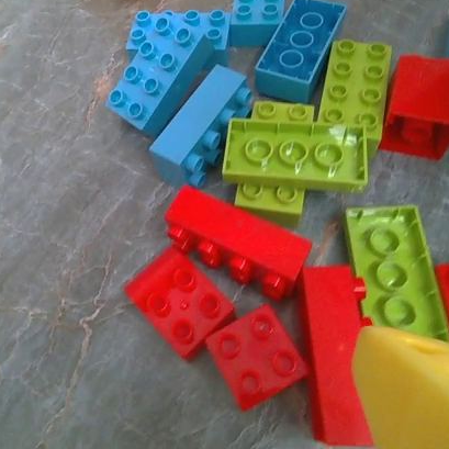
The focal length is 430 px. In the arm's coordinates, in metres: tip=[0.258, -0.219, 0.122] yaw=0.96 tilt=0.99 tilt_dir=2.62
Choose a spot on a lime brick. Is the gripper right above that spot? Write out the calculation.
Lime brick: at (352, 100)
Spot straight below the gripper: (211, 392)
Offset right in the image: about 0.083 m
Offset up in the image: about 0.134 m
Image right, in the arm's axes = (cos(yaw), sin(yaw)) = (cos(0.96), sin(0.96)) = (0.574, 0.819)
Image up, in the arm's axes = (-sin(yaw), cos(yaw)) = (-0.819, 0.574)
Move = offset right * image right + offset up * image up = 0.083 * (0.574, 0.819) + 0.134 * (-0.819, 0.574) = (-0.062, 0.145) m
Goal = tip + move = (0.258, -0.219) + (-0.062, 0.145) = (0.196, -0.074) m
Distance to move = sqrt((-0.062)^2 + 0.145^2) = 0.158 m
Lined up (within 0.02 m)? 0.158 >= 0.02, so no
